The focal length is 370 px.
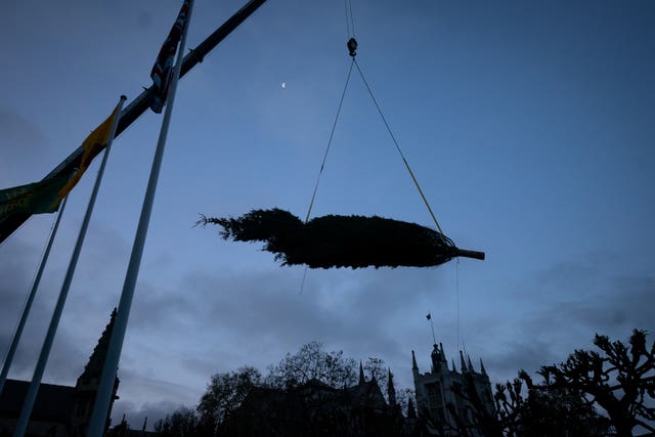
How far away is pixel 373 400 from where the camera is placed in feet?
135

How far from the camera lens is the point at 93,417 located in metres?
5.26

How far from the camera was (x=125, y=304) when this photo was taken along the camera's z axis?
6.24 meters

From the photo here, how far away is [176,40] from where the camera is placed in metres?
11.0

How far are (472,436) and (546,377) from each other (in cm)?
981

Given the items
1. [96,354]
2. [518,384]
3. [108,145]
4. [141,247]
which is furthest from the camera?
[96,354]

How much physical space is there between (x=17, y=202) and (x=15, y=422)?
169ft

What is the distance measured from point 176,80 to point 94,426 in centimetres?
799

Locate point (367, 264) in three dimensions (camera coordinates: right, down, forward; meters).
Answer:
(0.84, 0.96, 7.60)

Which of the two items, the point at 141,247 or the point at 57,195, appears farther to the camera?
the point at 57,195

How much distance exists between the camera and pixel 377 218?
7348 mm

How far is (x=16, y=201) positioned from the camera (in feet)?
50.4

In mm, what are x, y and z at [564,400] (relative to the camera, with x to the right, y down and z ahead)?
(22036, 16944, 34000)

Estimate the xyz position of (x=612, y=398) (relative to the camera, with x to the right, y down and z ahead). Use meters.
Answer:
(6.60, 4.17, 8.47)

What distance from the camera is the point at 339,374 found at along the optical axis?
4597 cm

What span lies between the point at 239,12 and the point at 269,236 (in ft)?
48.1

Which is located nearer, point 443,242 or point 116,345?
point 116,345

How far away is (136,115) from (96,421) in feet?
55.6

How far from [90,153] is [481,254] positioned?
645 inches

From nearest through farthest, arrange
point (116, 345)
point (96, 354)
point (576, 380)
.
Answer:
point (116, 345) → point (576, 380) → point (96, 354)

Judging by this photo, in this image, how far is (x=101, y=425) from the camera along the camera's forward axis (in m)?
5.38

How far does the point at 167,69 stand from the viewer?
35.5ft

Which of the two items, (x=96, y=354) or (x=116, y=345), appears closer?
(x=116, y=345)
